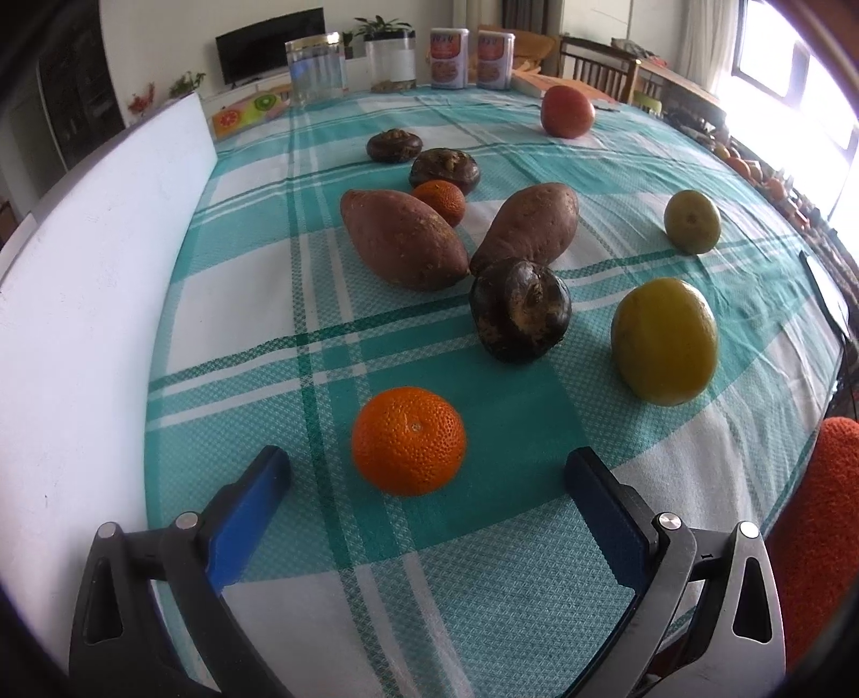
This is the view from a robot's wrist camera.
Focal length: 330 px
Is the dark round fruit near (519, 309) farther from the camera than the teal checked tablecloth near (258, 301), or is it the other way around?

teal checked tablecloth

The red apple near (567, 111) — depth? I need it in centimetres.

25.6

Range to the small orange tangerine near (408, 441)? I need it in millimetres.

90

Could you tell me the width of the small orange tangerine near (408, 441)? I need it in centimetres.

3.5

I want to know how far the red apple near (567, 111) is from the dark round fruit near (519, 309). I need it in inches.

11.8

